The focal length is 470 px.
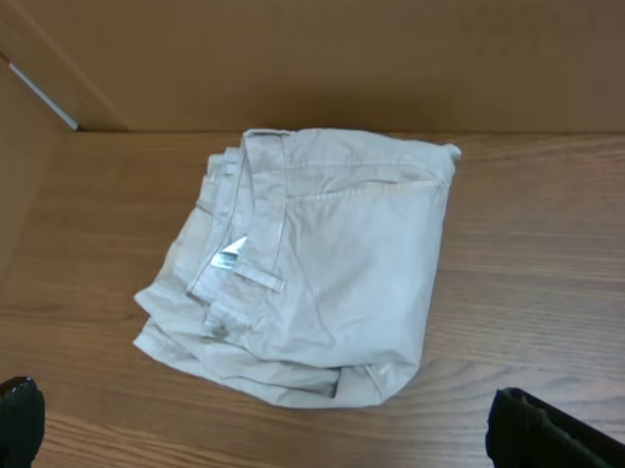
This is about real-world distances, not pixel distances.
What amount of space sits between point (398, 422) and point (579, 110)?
0.354 meters

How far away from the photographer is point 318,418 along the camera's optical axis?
1.481ft

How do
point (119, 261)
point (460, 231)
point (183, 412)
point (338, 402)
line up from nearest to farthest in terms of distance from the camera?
point (338, 402), point (183, 412), point (460, 231), point (119, 261)

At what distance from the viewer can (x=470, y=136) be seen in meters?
0.549

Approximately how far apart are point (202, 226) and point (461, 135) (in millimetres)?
313

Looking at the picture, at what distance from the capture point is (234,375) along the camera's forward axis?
457 mm

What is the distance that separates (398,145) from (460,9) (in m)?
0.131

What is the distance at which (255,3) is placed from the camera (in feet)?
1.362

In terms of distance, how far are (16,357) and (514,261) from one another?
56.9 cm

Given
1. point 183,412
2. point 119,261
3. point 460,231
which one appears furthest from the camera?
point 119,261

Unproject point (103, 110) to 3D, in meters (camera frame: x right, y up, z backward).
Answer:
(-0.283, 0.167, -0.615)

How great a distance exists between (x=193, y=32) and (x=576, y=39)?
34.2 centimetres

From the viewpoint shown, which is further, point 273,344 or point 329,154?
point 329,154

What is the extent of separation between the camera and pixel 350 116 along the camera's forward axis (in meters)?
0.556

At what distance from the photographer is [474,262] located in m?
0.488

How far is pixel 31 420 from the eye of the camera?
8.6 cm

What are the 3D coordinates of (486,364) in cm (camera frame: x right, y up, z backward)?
(15.9, -12.0, -44.7)

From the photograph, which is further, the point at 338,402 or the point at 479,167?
the point at 479,167

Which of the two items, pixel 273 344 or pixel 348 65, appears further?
pixel 348 65

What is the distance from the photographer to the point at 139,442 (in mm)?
469

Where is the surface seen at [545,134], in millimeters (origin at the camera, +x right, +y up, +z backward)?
(251, 108, -534)

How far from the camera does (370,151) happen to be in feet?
1.569

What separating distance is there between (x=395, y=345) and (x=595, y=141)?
31.3cm
